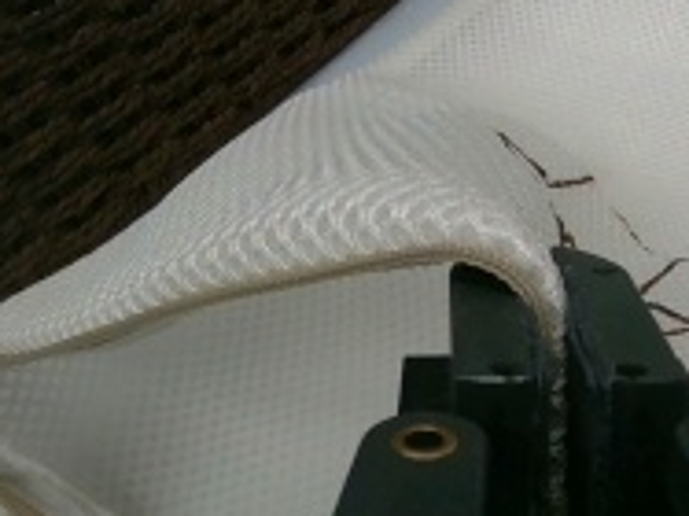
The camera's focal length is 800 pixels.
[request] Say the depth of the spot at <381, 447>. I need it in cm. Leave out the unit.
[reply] 7.2
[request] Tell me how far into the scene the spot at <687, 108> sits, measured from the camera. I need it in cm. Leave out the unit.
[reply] 26.0
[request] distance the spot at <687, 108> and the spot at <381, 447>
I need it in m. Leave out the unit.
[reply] 0.230
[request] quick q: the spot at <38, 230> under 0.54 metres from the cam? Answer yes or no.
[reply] yes
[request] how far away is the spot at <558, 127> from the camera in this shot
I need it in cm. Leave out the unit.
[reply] 27.1
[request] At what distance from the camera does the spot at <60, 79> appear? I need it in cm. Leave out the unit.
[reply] 25.6
